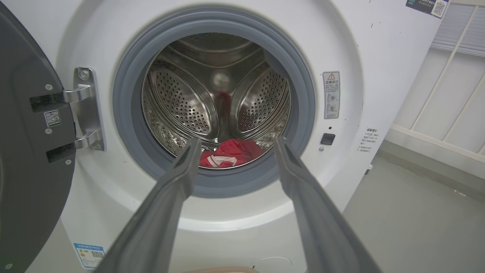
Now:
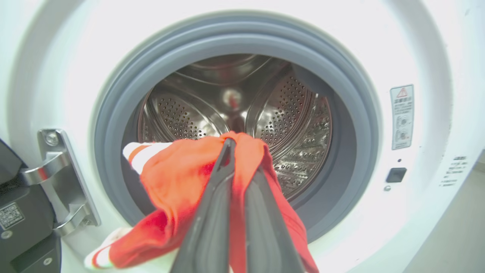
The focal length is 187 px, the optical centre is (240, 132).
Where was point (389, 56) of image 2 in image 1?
[321, 49]
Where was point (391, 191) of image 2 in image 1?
[324, 152]
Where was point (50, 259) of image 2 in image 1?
[70, 161]
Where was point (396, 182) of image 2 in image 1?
[328, 145]
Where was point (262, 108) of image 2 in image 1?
[246, 93]
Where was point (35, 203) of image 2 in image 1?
[67, 117]
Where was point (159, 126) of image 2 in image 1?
[154, 97]
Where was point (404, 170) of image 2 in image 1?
[333, 135]
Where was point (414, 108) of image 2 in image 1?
[340, 89]
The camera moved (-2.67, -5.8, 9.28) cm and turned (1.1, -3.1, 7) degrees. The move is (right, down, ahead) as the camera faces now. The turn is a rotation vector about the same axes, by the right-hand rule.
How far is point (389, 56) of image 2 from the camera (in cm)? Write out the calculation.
In image 1: (321, 49)
Lens distortion: too large to triangulate
Depth ≈ 17.5 cm
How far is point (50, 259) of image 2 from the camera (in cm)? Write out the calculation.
In image 1: (70, 161)
Lens distortion: too large to triangulate
Depth ≈ 19.0 cm
